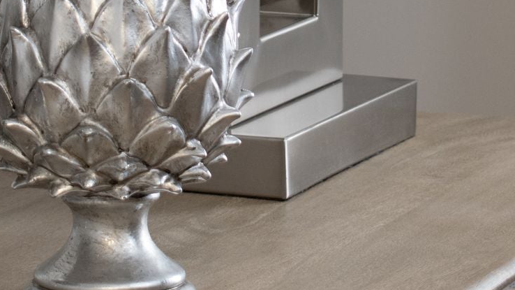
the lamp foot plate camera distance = 174cm
